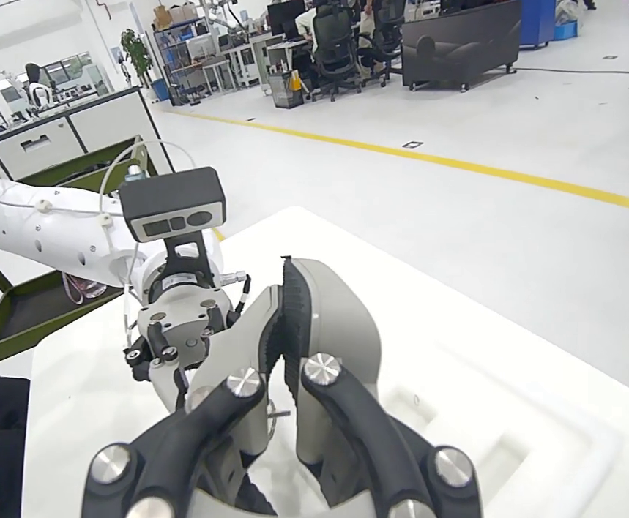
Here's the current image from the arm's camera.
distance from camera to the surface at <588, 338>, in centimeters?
It's about 105.1 centimeters away.
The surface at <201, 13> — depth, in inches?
About 219.3 inches from the camera.
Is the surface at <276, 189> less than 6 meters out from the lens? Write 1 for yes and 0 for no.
1
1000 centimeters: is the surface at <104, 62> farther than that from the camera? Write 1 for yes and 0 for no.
0
